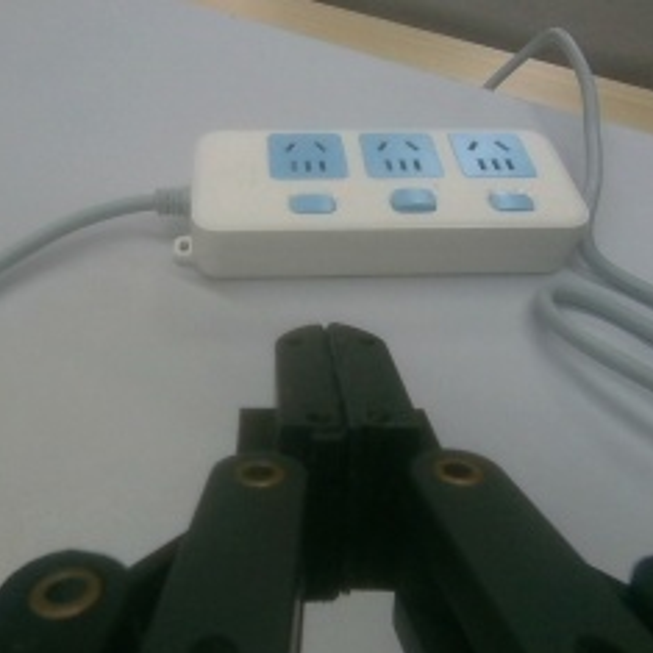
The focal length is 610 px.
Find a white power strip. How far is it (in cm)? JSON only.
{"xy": [384, 204], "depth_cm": 25.0}
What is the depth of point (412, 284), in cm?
26.1
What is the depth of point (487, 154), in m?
0.27
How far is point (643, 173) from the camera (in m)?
0.32
